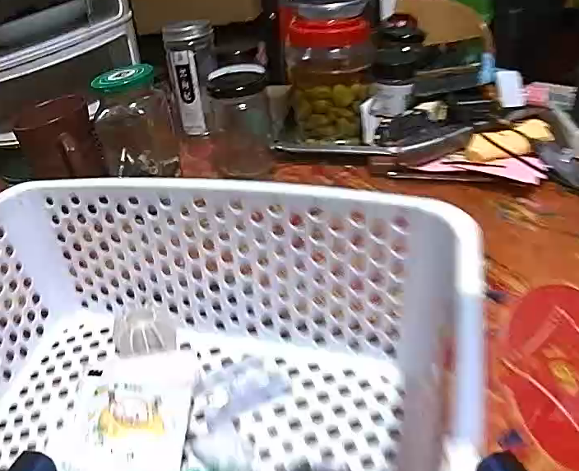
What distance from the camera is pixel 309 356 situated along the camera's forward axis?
1.063 ft

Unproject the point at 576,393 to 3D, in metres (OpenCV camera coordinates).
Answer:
(0.196, 0.099, 0.290)

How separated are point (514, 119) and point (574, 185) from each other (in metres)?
0.105

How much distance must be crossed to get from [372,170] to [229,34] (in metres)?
0.596

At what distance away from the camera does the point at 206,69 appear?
0.576 metres

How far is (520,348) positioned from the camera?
32.6cm

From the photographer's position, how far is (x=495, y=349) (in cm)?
32.8

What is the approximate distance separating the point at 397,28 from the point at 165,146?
1.236 ft

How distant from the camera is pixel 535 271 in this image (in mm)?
389

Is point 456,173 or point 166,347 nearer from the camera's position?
point 166,347

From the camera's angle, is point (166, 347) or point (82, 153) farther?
point (82, 153)

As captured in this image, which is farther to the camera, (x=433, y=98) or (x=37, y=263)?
(x=433, y=98)

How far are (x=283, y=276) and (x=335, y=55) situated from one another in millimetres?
313

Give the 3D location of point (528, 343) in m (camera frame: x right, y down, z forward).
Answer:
(0.173, 0.073, 0.328)

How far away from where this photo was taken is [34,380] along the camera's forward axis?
320mm

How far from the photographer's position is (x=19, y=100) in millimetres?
549

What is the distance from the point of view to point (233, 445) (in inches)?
10.79

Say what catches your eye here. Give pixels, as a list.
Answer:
- basket stand glass jars (331, 74)
